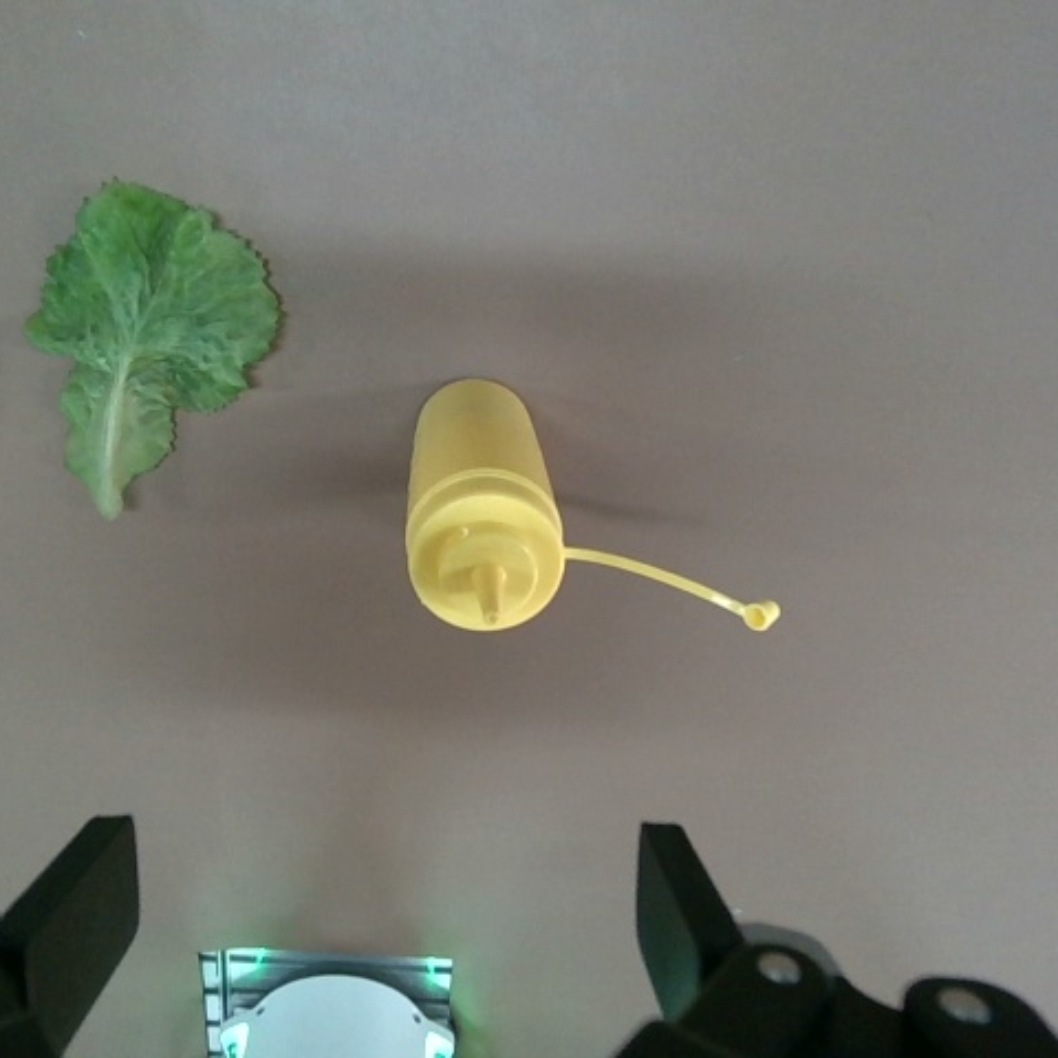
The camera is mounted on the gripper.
Input: Which is the more distant of the yellow squeeze bottle at [486, 552] and the leaf?
Output: leaf
Input: The leaf — how wide is it in reality (centimeters)? Just the number.
Output: 13.4
